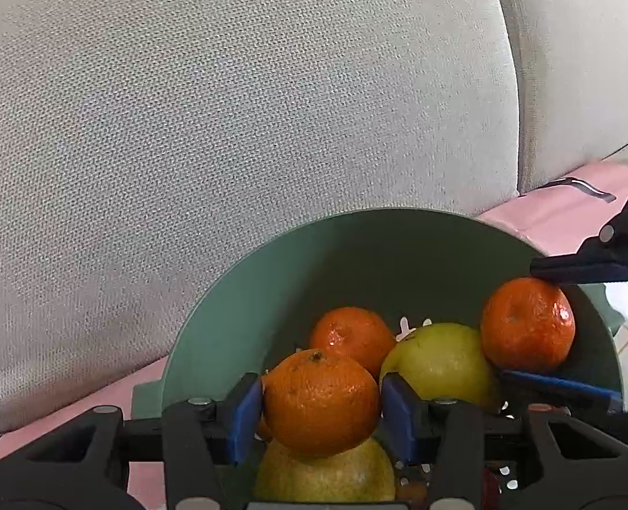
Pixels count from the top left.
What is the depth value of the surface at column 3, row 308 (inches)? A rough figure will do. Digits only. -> 9
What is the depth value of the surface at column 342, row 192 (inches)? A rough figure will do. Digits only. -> 12
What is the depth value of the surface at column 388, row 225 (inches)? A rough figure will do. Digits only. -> 9
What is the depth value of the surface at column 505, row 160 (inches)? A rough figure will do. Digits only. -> 15
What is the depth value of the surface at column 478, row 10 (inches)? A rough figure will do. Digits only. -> 12
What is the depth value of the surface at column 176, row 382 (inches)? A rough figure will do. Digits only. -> 7
